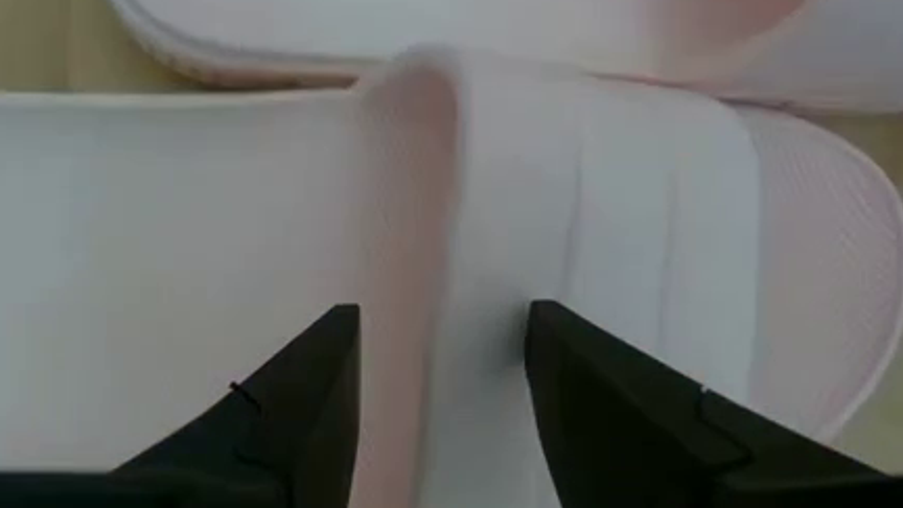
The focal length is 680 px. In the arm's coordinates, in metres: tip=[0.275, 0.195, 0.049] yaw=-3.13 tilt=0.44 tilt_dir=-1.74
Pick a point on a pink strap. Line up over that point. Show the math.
Pink strap: at (544, 233)
Going straight down, the gripper lands at: (442, 330)
Gap right in the image ~ 0.017 m
Gap up in the image ~ 0.017 m
Image right, in the arm's axes = (cos(yaw), sin(yaw)) = (cos(-3.13), sin(-3.13)) = (-1.000, -0.012)
Image up, in the arm's axes = (-sin(yaw), cos(yaw)) = (0.012, -1.000)
Move = gap right * image right + gap up * image up = 0.017 * (-1.000, -0.012) + 0.017 * (0.012, -1.000) = (-0.017, -0.017) m
Goal = tip + move = (0.275, 0.195) + (-0.017, -0.017) = (0.258, 0.178) m
Length of the move = sqrt((-0.017)**2 + (-0.017)**2) = 0.024 m
Lined up already (within 0.02 m)? 0.024 >= 0.02, so no
